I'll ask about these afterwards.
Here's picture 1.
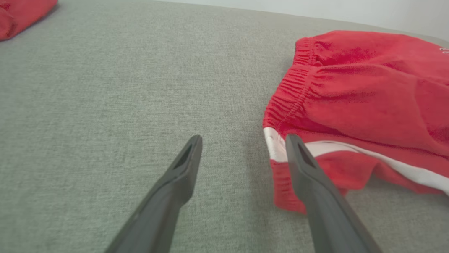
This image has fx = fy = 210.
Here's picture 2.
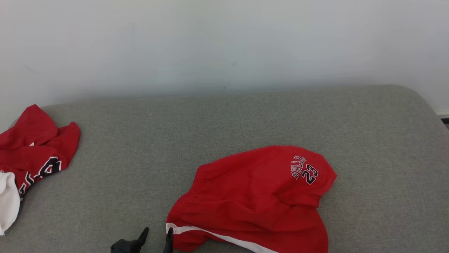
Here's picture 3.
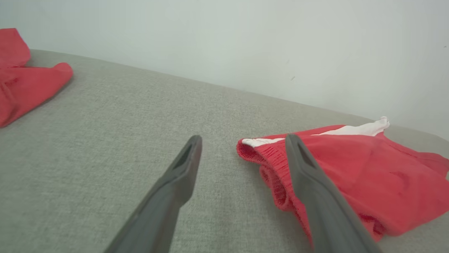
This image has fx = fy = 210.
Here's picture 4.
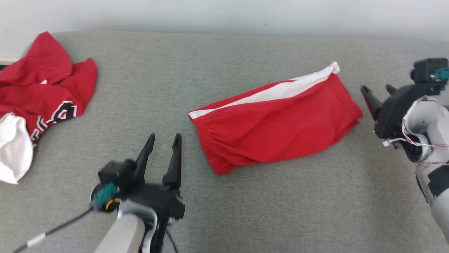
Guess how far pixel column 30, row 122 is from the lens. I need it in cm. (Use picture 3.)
20.3 cm.
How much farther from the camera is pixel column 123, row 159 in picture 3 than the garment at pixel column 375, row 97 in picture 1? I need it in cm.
7.2 cm.
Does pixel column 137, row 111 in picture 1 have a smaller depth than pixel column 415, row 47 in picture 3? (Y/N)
Y.
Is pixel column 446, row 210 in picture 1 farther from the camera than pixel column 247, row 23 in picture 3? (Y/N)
N.
